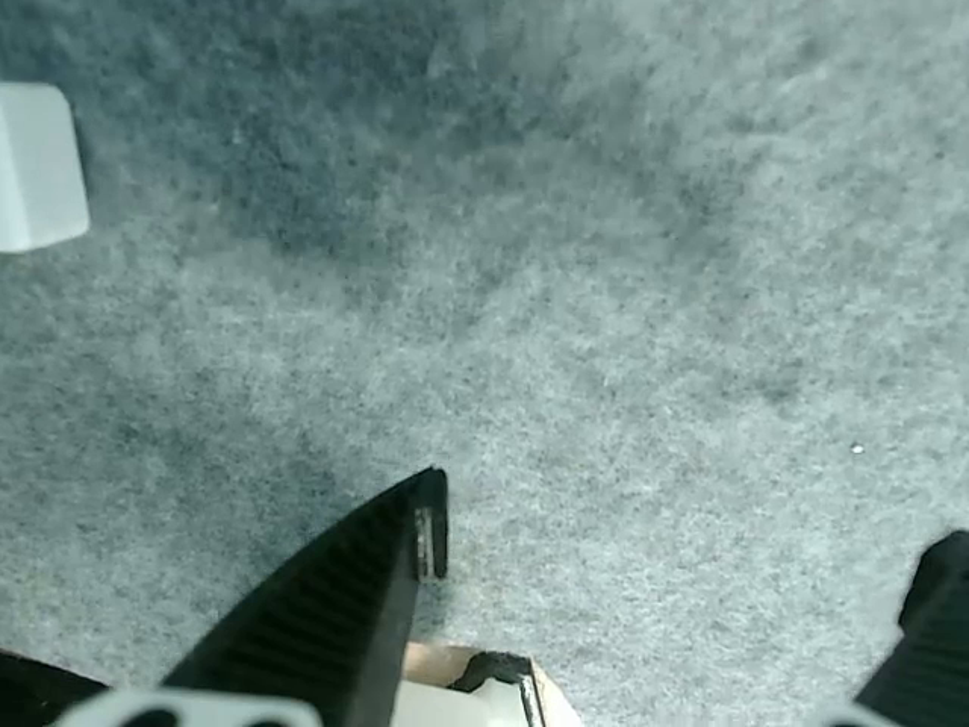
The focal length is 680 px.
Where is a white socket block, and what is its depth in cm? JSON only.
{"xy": [41, 177], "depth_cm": 13.4}
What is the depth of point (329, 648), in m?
0.088
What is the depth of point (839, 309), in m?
0.153
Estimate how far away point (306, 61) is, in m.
0.133
